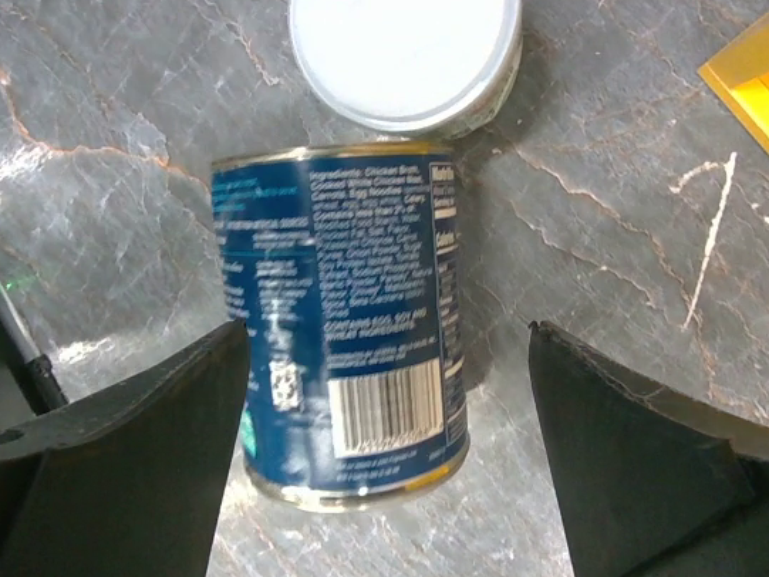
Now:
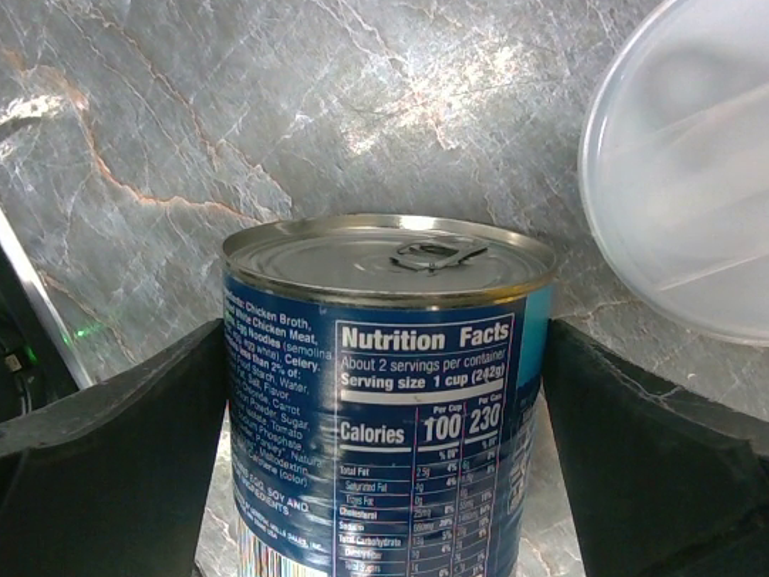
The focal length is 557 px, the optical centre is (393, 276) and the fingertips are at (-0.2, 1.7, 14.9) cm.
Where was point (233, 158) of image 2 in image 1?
[121, 110]
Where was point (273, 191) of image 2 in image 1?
[152, 132]
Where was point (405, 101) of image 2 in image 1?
[240, 53]
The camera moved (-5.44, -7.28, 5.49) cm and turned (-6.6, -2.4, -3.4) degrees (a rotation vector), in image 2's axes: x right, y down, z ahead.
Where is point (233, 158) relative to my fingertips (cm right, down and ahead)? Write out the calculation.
Match in image 1: (121, 110)
Lens distortion: small
With the camera's turn undone = (121, 110) rotated by (6.6, 2.4, 3.4) degrees = (151, 26)
Disparity in y = 26 − 158 = -132 px
Pixels from centre = 26 − 276 = -250 px
Depth = (focal length × move down − pixels from centre × move ahead) / disparity = (557 × (-7.28) − (-250) × 5.49) / (-132) = (-4054.96 − (-1372.5)) / (-132) = -2682.46 / (-132) = 20.3 cm
Right of the camera = (x − centre x) × depth / focal length = (233 − 393) × 20.3 / 557 = -5.8 cm
Down from the camera = (y − centre y) × depth / focal length = (158 − 276) × 20.3 / 557 = -4.3 cm
From the fingertips = (right, down, depth) − fingertips = (-5.8, -4.3, 20.3) − (-0.2, 1.7, 14.9) = (-5.6, -6.0, 5.4) cm
Between the fingers? no
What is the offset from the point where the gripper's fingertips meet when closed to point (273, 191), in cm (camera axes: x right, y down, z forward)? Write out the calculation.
Match in image 1: (152, 132)
Lens distortion: small
With the camera's turn undone = (152, 132) rotated by (6.6, 2.4, 3.4) degrees = (182, 50)
Disparity in y = 50 − 191 = -141 px
Pixels from centre = 50 − 276 = -226 px
Depth = (focal length × move down − pixels from centre × move ahead) / disparity = (557 × (-7.28) − (-226) × 5.49) / (-141) = (-4054.96 − (-1240.74)) / (-141) = -2814.22 / (-141) = 20.0 cm
Right of the camera = (x − centre x) × depth / focal length = (273 − 393) × 20.0 / 557 = -4.3 cm
Down from the camera = (y − centre y) × depth / focal length = (191 − 276) × 20.0 / 557 = -3.1 cm
From the fingertips = (right, down, depth) − fingertips = (-4.3, -3.1, 20.0) − (-0.2, 1.7, 14.9) = (-4.1, -4.8, 5.1) cm
Between the fingers? no
